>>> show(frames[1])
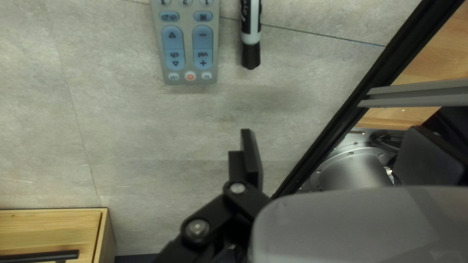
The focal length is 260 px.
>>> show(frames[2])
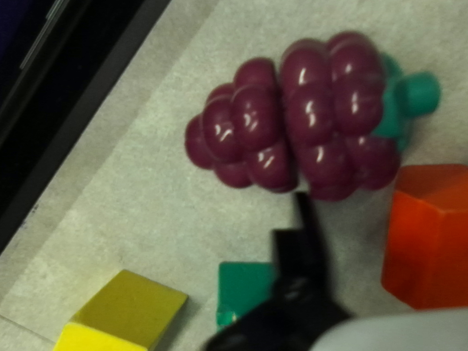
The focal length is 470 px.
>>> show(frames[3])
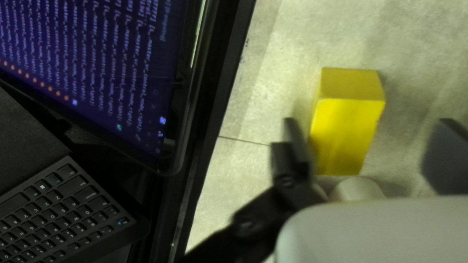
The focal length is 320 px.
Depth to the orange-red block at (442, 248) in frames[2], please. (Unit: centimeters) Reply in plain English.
Estimated at 14.5 centimeters.
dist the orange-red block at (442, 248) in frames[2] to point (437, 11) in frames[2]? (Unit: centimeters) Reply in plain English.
Roughly 7.4 centimeters in a straight line.
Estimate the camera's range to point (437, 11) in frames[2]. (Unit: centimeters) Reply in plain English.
About 15.1 centimeters.
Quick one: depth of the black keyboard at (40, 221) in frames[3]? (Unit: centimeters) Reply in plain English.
I'd say 42.5 centimeters.
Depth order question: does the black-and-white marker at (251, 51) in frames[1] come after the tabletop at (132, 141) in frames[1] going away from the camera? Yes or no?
no
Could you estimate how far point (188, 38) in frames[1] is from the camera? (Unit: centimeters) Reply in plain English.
Point (188, 38) in frames[1] sits about 19.8 centimeters away.
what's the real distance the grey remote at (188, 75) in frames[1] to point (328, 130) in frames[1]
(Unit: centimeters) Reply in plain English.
I get 20.3 centimeters.
